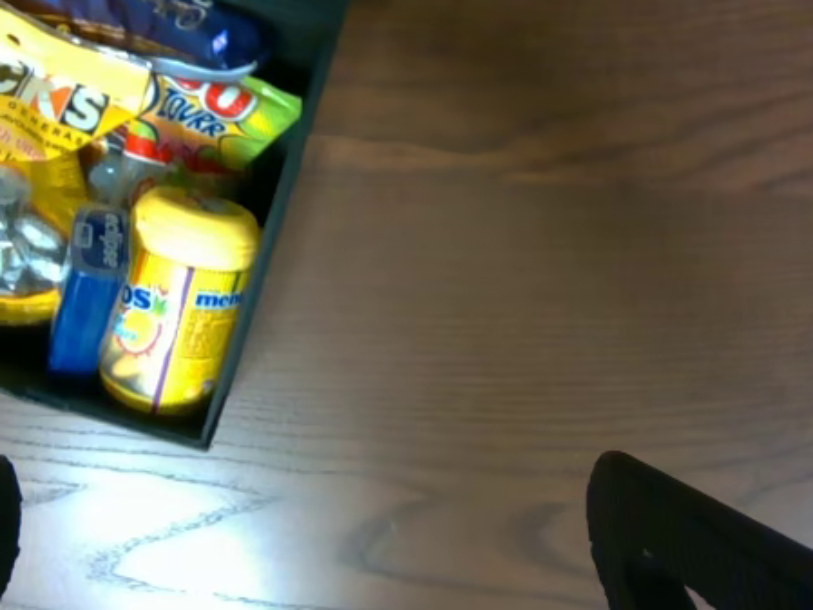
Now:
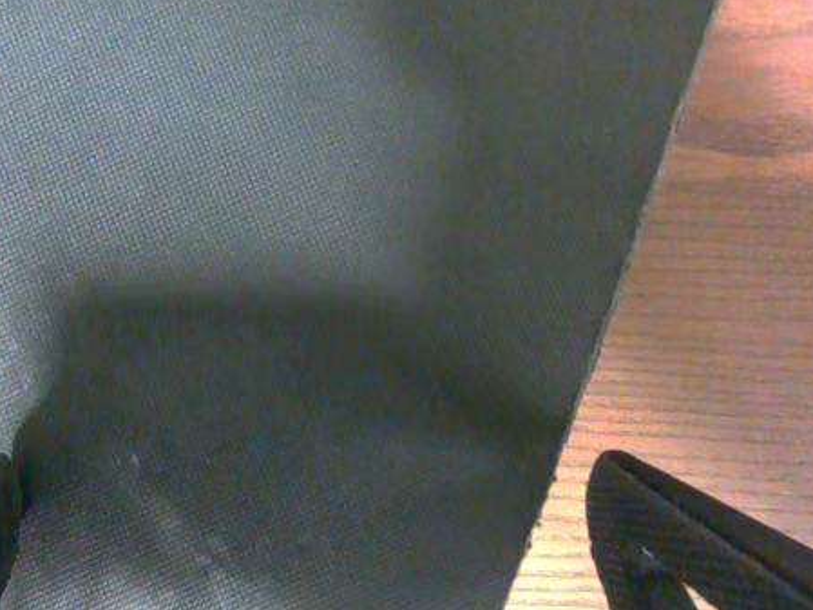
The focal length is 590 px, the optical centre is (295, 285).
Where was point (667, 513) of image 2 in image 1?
on the gripper
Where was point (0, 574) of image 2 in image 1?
on the gripper
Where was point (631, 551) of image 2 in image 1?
on the gripper
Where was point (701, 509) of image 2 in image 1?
on the gripper
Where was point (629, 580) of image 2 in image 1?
on the gripper
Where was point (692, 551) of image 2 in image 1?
on the gripper
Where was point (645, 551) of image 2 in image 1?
on the gripper
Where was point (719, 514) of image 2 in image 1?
on the gripper
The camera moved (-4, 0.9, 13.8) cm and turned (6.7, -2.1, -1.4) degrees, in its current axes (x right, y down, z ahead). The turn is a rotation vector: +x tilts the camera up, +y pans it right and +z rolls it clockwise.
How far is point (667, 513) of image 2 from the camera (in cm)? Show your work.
Match in image 1: it moves with the camera, so can't triangulate
Depth by eye ≈ 7.3 cm
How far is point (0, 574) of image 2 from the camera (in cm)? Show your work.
Match in image 1: it moves with the camera, so can't triangulate
Depth by eye ≈ 9.2 cm
